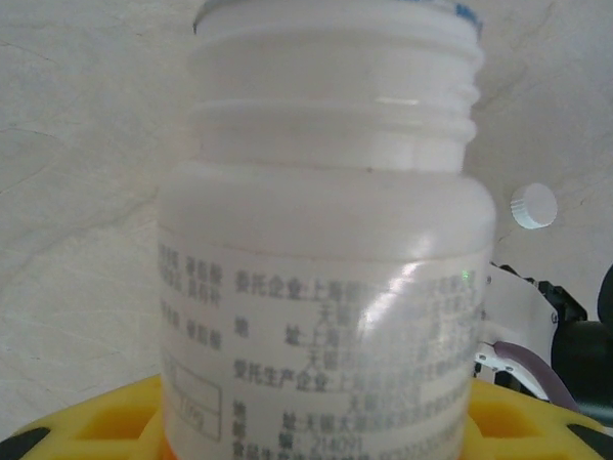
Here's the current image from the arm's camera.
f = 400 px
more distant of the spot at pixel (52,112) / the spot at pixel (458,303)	The spot at pixel (52,112).
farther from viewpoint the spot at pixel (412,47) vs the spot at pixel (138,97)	The spot at pixel (138,97).
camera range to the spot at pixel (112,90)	0.28m.
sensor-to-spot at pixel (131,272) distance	0.27m.
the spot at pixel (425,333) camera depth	0.05m.
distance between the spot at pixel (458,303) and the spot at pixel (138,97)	0.29m.
